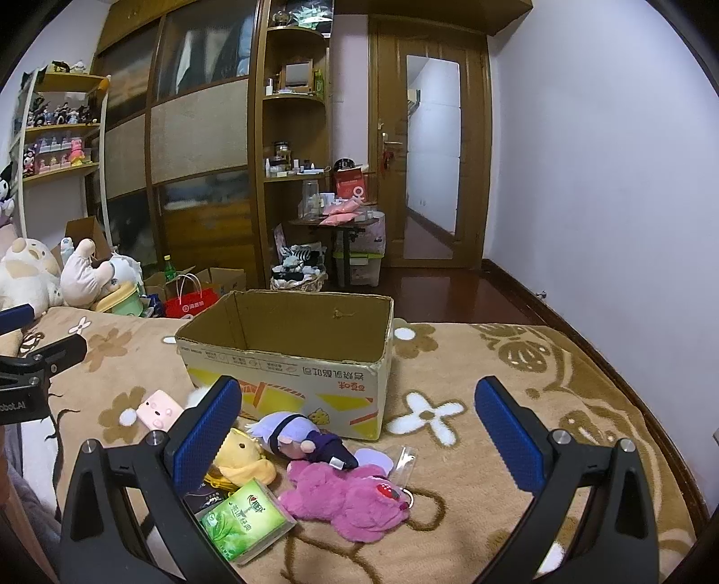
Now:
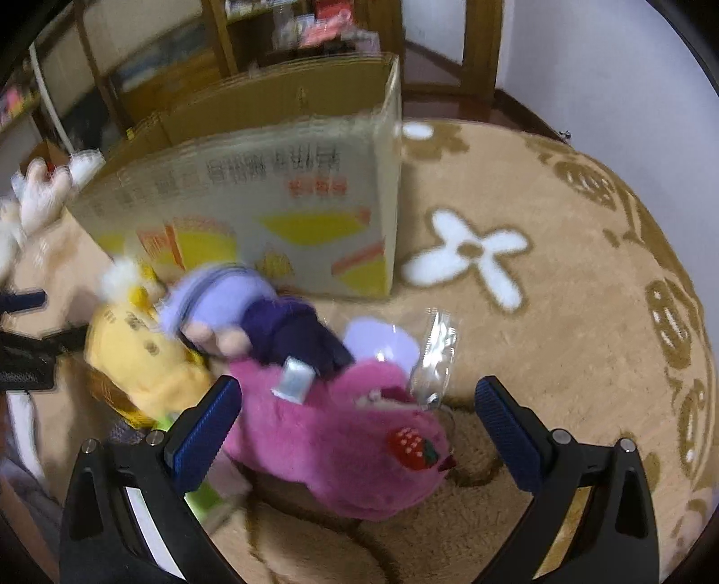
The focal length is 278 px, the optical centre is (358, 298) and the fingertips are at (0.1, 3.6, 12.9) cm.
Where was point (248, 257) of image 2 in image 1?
[306, 411]
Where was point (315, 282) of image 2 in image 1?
[339, 428]
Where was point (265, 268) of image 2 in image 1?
[313, 419]
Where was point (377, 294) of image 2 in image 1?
[372, 437]
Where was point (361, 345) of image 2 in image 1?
[362, 460]
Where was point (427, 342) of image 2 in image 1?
[398, 460]
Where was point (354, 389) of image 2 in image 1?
[360, 475]
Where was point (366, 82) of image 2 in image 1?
[376, 315]
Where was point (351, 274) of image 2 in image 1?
[360, 425]
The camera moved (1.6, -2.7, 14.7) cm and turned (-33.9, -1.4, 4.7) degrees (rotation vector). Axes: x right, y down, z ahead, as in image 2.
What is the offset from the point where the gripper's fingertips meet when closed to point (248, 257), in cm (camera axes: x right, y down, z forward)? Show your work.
Match in image 1: (306, 411)
Lens distortion: small
Without the rotation = (306, 411) rotated by (33.9, 1.4, -4.7) degrees = (318, 243)
Disparity in x = 318 − 248 = 70 px
Pixels from centre = 318 − 358 = -40 px
Depth = (focal length × move right − pixels from centre × move ahead) ÷ disparity = (278 × 1.6 − (-40) × 14.7) ÷ 70 = (444.8 − (-588)) ÷ 70 = 1032.8 ÷ 70 = 14.8 cm
Right of the camera ≈ -6.2 cm
Down from the camera ≈ -2.3 cm
Offset = (right, down, depth) − fingertips = (-6.2, -2.3, 14.8) − (0.1, 3.6, 12.9) = (-6.3, -5.9, 1.9) cm
Between the fingers? no
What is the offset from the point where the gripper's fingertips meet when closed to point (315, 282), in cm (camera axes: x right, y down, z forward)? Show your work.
Match in image 1: (339, 428)
Lens distortion: small
Without the rotation = (339, 428) rotated by (33.9, 1.4, -4.7) degrees = (351, 256)
Disparity in x = 351 − 315 = 36 px
Pixels from centre = 351 − 358 = -7 px
Depth = (focal length × move right − pixels from centre × move ahead) ÷ disparity = (278 × 1.6 − (-7) × 14.7) ÷ 36 = (444.8 − (-102.9)) ÷ 36 = 547.7 ÷ 36 = 15.2 cm
Right of the camera = (x − centre x) × depth ÷ focal length = (315 − 358) × 15.2 ÷ 278 = -2.4 cm
Down from the camera = (y − centre y) × depth ÷ focal length = (282 − 298) × 15.2 ÷ 278 = -0.9 cm
Offset = (right, down, depth) − fingertips = (-2.4, -0.9, 15.2) − (0.1, 3.6, 12.9) = (-2.5, -4.5, 2.3) cm
Between the fingers? no
